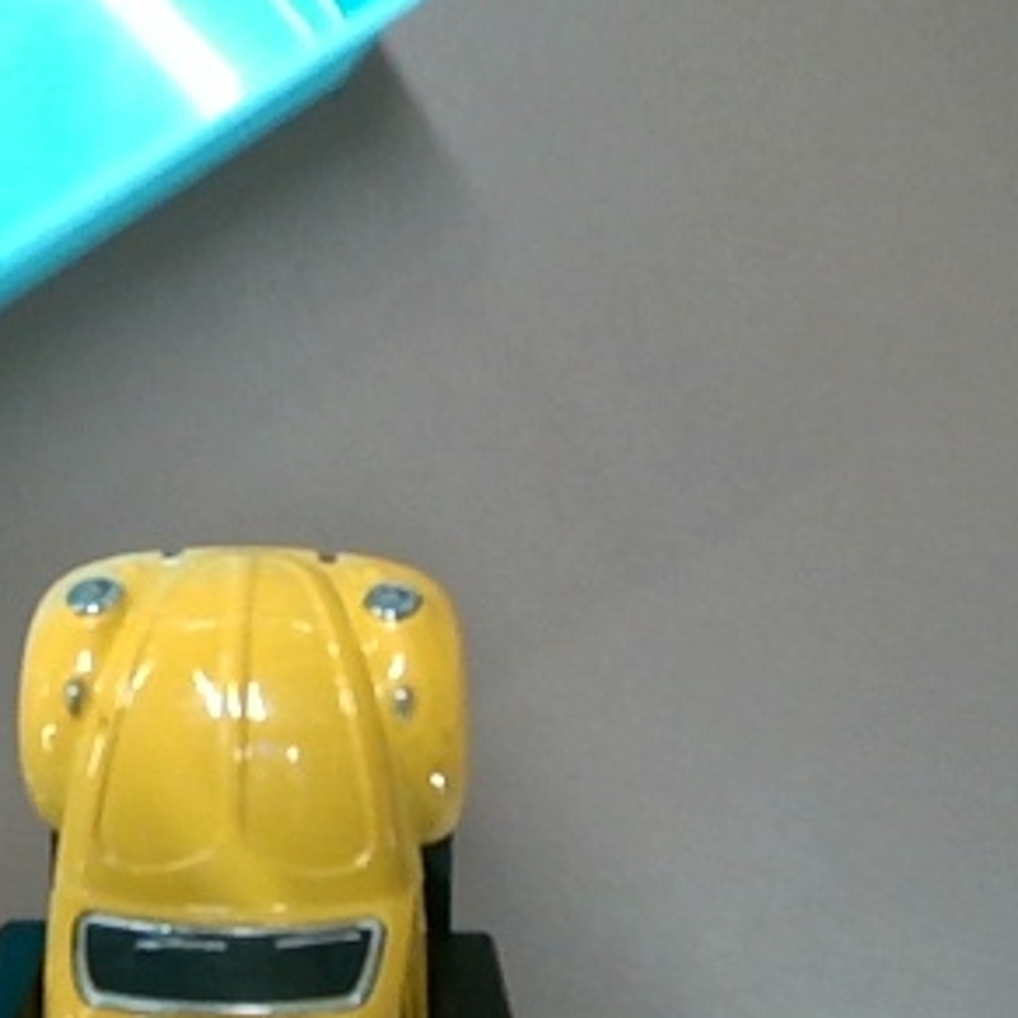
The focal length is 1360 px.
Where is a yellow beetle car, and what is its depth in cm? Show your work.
Location: (243, 715)
Opposite edges: (47, 956), (425, 956)
Span in the image = 425 - 47 = 378 px
Physical span ≈ 3.7 cm
Depth = focal length × physical span / span in the image = 1360 × 3.7 / 378 = 13.3 cm
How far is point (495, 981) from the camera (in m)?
0.147
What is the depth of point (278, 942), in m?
0.130
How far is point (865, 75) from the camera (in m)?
0.361
